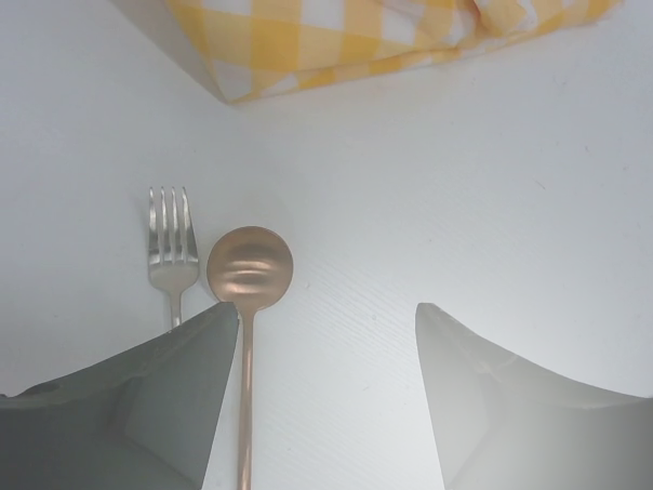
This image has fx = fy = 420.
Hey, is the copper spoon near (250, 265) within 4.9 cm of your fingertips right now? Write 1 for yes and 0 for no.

0

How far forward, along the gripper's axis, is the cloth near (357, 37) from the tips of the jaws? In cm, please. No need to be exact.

About 18 cm.

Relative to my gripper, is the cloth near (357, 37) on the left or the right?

Right.

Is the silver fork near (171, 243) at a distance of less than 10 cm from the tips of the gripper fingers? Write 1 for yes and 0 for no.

0

